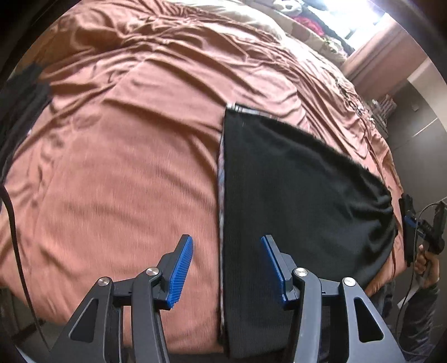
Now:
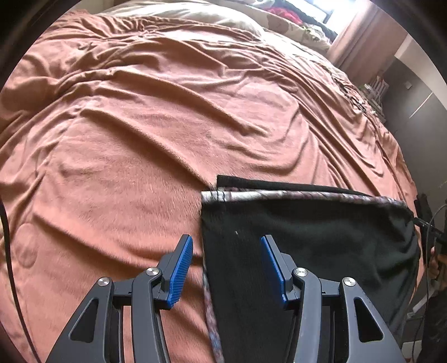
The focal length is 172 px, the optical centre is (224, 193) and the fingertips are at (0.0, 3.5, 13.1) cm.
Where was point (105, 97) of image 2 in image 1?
[164, 55]
